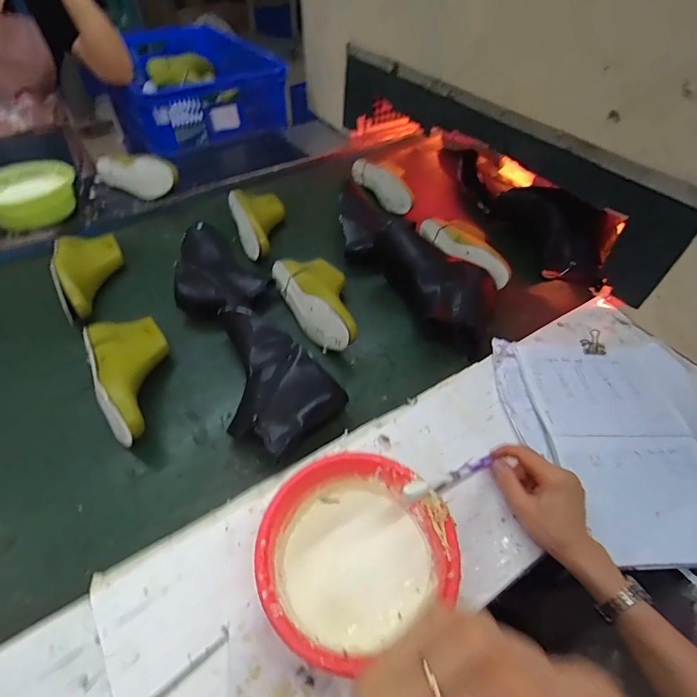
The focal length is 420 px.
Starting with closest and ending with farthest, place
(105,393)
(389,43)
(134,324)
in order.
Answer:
(105,393), (134,324), (389,43)

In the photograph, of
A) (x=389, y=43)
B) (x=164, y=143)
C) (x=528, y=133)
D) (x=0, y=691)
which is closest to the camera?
(x=0, y=691)

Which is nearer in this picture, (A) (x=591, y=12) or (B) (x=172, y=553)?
(B) (x=172, y=553)

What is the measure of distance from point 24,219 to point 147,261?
0.261 metres

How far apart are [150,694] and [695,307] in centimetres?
84.0

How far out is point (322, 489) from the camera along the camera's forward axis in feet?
1.566

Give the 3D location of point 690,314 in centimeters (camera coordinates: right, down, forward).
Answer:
(52.4, -5.2, 63.7)

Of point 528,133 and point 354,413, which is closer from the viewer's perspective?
point 354,413

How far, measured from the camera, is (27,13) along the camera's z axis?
0.937m

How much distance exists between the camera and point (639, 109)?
559 millimetres

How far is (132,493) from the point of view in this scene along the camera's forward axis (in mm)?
538

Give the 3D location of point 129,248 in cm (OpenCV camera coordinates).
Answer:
(-45.4, -20.7, 86.3)

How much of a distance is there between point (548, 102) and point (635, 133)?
0.211 metres

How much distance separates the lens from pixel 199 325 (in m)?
0.737

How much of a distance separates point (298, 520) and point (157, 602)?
16.0 centimetres

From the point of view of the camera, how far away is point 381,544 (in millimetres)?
459

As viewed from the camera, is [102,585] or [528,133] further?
[528,133]

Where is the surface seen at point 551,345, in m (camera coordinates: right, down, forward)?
(0.324, -0.005, 0.665)

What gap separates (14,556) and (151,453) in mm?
178

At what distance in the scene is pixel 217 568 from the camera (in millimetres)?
448

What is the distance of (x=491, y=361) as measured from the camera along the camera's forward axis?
25.20 inches

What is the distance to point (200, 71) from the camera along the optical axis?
1.410 meters

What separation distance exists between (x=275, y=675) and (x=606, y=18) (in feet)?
2.850
